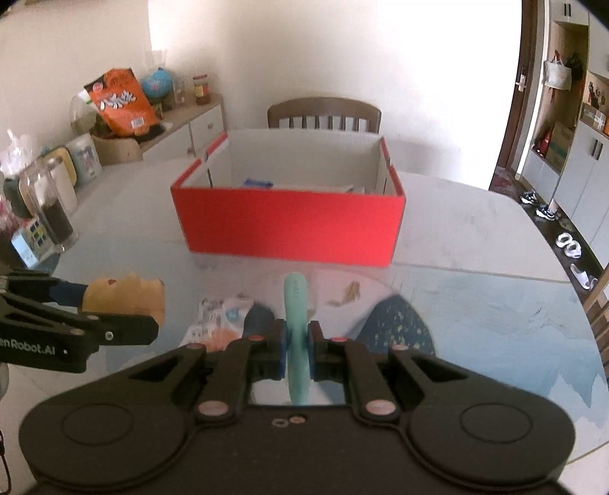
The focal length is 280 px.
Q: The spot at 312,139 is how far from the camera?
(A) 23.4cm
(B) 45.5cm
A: B
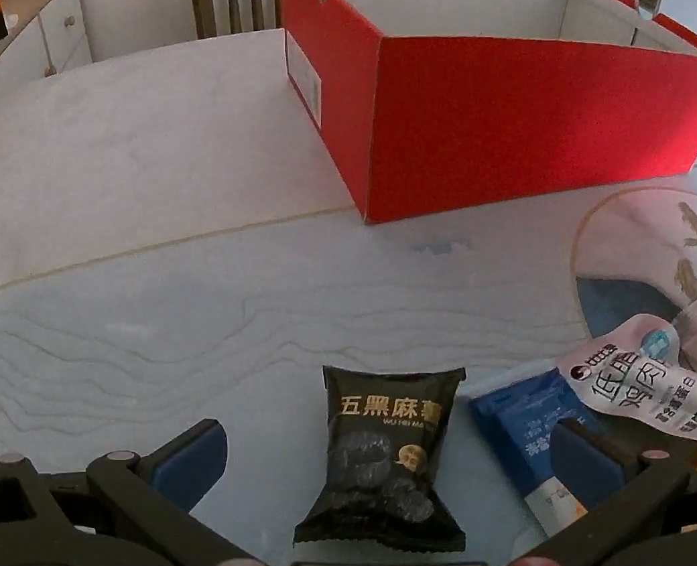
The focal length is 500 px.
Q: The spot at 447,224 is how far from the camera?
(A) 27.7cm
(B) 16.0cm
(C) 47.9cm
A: A
